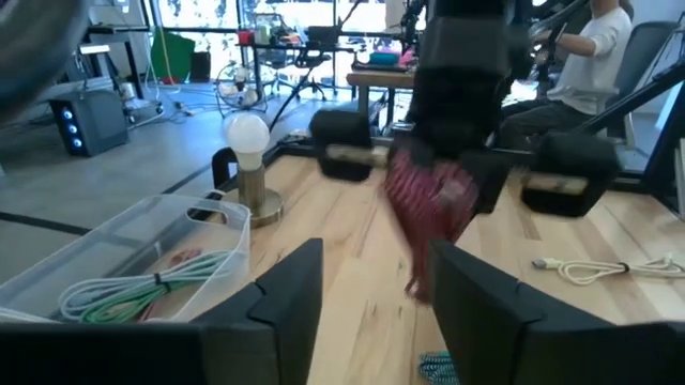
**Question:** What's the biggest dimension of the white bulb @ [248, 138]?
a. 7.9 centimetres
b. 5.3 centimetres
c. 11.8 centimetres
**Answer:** a.

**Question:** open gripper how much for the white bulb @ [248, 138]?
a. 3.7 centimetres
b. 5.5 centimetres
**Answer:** b.

